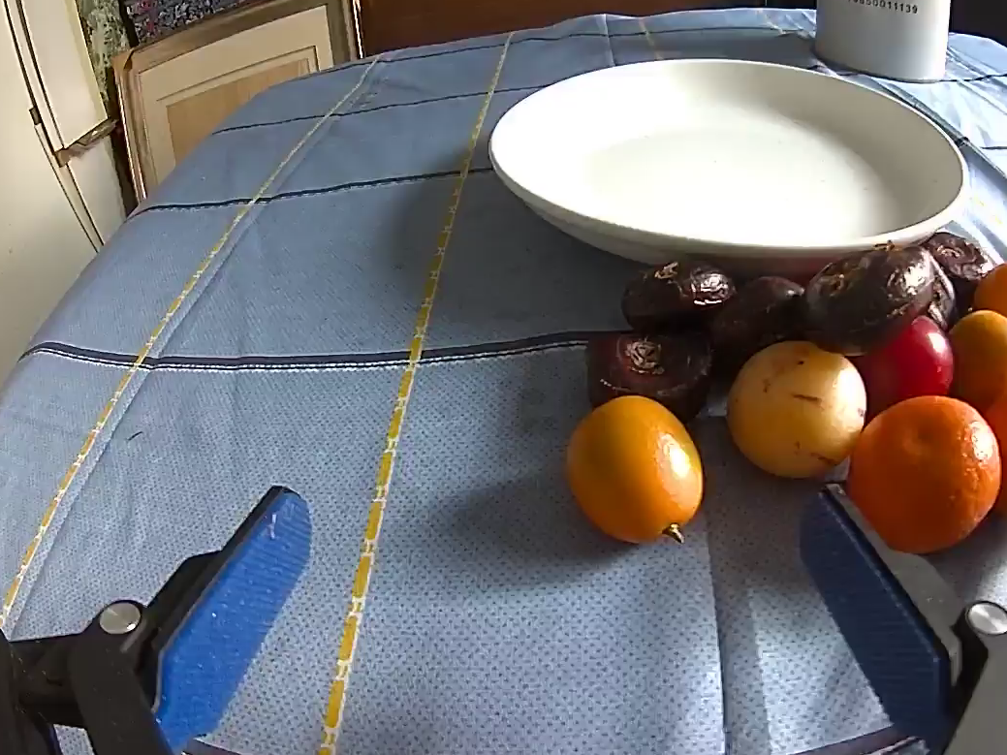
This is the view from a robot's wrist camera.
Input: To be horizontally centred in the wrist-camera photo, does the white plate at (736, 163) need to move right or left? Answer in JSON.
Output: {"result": "left"}
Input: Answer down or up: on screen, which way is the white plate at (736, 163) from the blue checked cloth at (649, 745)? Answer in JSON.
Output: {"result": "up"}
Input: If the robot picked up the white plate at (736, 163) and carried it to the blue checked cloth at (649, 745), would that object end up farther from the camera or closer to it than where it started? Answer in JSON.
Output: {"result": "closer"}
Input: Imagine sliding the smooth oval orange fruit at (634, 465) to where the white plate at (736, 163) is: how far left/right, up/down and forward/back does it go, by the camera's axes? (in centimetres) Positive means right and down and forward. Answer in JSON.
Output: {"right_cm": 8.5, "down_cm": -13.0, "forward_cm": 17.5}
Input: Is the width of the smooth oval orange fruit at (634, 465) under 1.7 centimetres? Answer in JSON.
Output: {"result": false}
